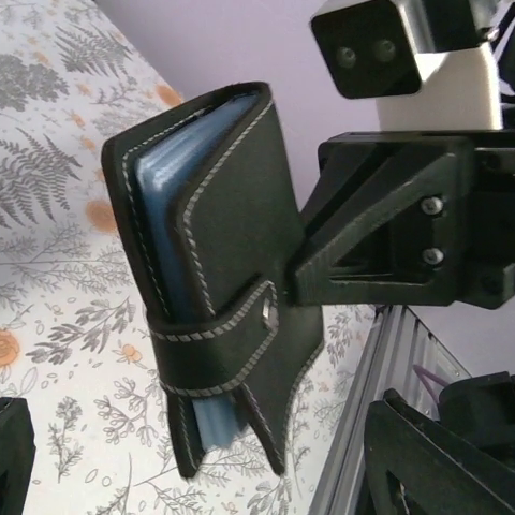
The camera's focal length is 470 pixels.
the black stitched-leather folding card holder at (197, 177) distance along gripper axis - 3 centimeters
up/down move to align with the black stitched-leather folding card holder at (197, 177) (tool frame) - up by 4 centimeters
